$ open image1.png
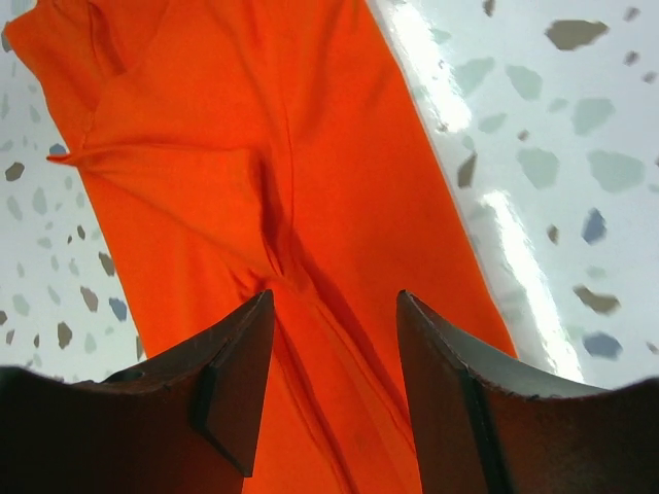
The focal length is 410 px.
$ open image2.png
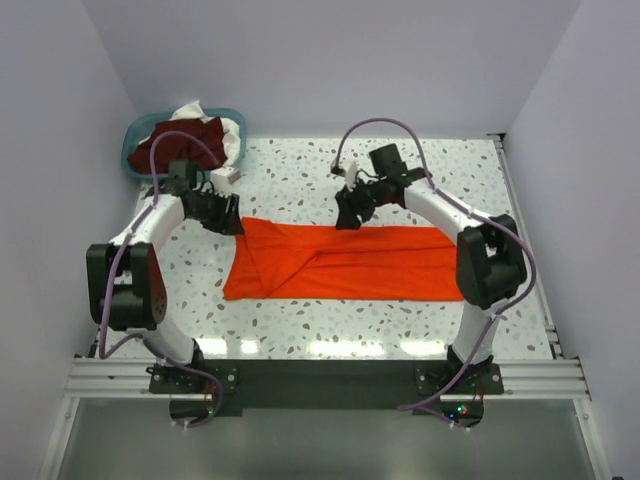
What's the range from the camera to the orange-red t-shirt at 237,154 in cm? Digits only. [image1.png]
22.6
